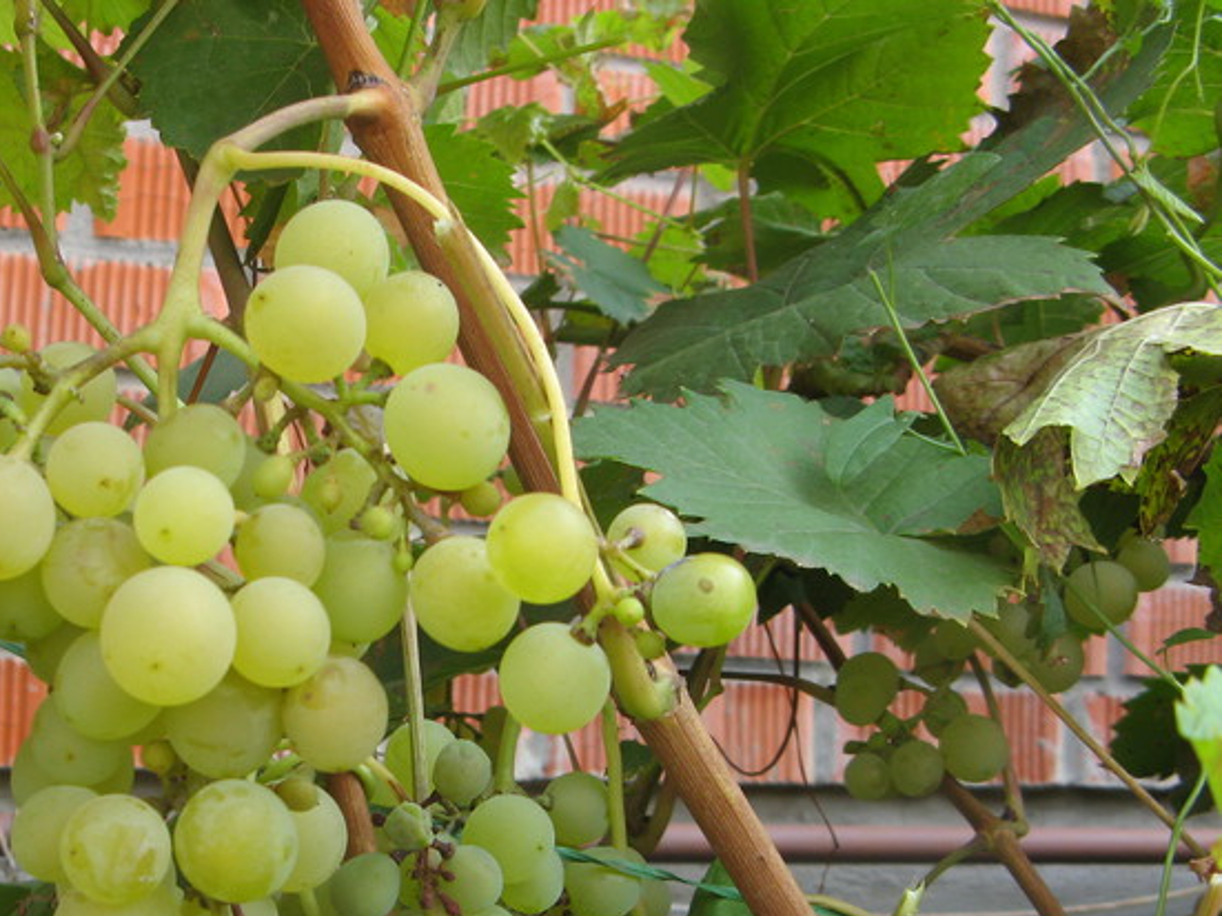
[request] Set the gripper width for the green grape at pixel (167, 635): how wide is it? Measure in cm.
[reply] 2.1 centimetres
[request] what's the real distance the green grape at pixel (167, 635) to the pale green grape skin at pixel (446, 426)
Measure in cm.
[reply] 5.7 centimetres
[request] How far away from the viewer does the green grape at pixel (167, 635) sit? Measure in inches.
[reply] 13.8 inches
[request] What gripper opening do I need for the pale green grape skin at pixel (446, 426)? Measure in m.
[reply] 0.020 metres
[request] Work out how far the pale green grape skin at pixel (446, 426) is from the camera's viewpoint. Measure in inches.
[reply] 14.5 inches
